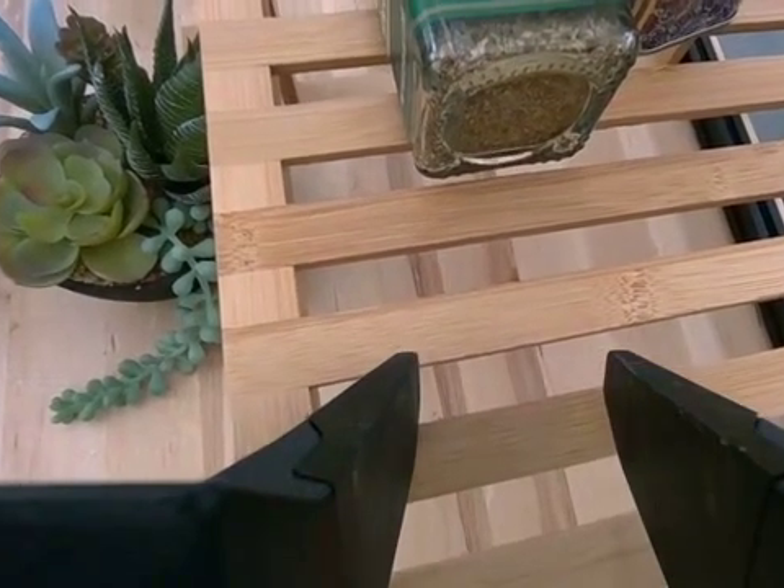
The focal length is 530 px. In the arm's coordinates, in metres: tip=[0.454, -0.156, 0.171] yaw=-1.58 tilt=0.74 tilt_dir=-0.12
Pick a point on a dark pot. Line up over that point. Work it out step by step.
Dark pot: pixel (151, 291)
Spot straight below the gripper: (509, 386)
Gap right in the picture ≈ -0.135 m
Gap up in the picture ≈ 0.060 m
Picture right, in the arm's axes = (cos(yaw), sin(yaw)) = (cos(-1.58), sin(-1.58)) = (-0.009, -1.000)
Picture up, in the arm's axes = (-sin(yaw), cos(yaw)) = (1.000, -0.009)
Move = gap right × picture right + gap up × picture up = -0.135 × (-0.009, -1.000) + 0.060 × (1.000, -0.009) = (0.061, 0.134) m
Target = tip + move = (0.454, -0.156) + (0.061, 0.134) = (0.515, -0.022) m
Distance to move = √(0.061² + 0.134²) = 0.147 m
Already lined up (within 0.02 m)? 0.147 ≥ 0.02, so no
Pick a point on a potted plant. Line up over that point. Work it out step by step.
Potted plant: pixel (90, 219)
Spot straight below the gripper: (509, 386)
Gap right in the picture ≈ -0.148 m
Gap up in the picture ≈ 0.077 m
Picture right, in the arm's axes = (cos(yaw), sin(yaw)) = (cos(-1.58), sin(-1.58)) = (-0.009, -1.000)
Picture up, in the arm's axes = (-sin(yaw), cos(yaw)) = (1.000, -0.009)
Move = gap right × picture right + gap up × picture up = -0.148 × (-0.009, -1.000) + 0.077 × (1.000, -0.009) = (0.078, 0.147) m
Target = tip + move = (0.454, -0.156) + (0.078, 0.147) = (0.532, -0.009) m
Distance to move = √(0.078² + 0.147²) = 0.166 m
Already lined up (within 0.02 m)? 0.166 ≥ 0.02, so no
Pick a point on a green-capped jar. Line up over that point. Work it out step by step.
Green-capped jar: pixel (492, 41)
Spot straight below the gripper: (509, 386)
Gap right in the picture ≈ -0.010 m
Gap up in the picture ≈ 0.050 m
Picture right, in the arm's axes = (cos(yaw), sin(yaw)) = (cos(-1.58), sin(-1.58)) = (-0.009, -1.000)
Picture up, in the arm's axes = (-sin(yaw), cos(yaw)) = (1.000, -0.009)
Move = gap right × picture right + gap up × picture up = -0.010 × (-0.009, -1.000) + 0.050 × (1.000, -0.009) = (0.050, 0.010) m
Target = tip + move = (0.454, -0.156) + (0.050, 0.010) = (0.504, -0.146) m
Distance to move = √(0.050² + 0.010²) = 0.051 m
Already lined up (within 0.02 m)? 0.051 ≥ 0.02, so no
